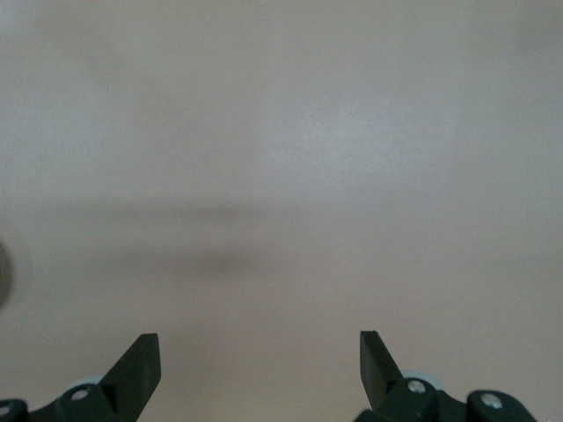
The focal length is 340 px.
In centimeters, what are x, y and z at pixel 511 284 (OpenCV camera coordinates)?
(40.2, 12.7, 59.5)

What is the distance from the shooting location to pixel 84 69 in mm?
566

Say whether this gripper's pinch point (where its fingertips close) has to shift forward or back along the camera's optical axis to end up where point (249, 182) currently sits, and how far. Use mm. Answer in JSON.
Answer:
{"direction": "forward", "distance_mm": 421}

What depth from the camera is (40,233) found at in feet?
1.976

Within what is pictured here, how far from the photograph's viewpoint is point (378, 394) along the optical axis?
0.398ft

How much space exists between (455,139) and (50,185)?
700 millimetres

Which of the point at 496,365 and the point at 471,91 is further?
the point at 496,365

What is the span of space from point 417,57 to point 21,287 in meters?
0.801

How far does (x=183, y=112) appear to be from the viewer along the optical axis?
571mm

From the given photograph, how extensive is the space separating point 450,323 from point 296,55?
537mm

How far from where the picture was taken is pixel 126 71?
0.564 metres

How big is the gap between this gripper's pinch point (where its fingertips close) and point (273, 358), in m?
0.505

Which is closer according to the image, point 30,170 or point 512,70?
point 512,70

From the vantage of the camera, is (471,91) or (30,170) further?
(30,170)

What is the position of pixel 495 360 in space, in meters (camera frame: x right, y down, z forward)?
(0.386, 0.271, 0.614)

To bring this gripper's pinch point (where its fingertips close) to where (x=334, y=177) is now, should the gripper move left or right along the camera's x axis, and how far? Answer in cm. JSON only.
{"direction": "right", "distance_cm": 9.7}

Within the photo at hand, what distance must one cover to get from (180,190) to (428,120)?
0.435 metres

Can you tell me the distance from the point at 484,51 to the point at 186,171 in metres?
0.528

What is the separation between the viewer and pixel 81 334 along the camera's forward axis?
626 millimetres

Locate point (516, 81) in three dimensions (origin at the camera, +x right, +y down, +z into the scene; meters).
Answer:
(0.380, -0.214, 0.550)

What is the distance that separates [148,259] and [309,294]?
29.4cm

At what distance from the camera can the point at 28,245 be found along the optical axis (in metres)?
0.606

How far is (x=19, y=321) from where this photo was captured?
62.6 centimetres

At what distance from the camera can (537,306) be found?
1.965ft

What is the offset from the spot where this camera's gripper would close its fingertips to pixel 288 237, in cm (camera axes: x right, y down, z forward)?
(1.8, -1.5, 43.1)
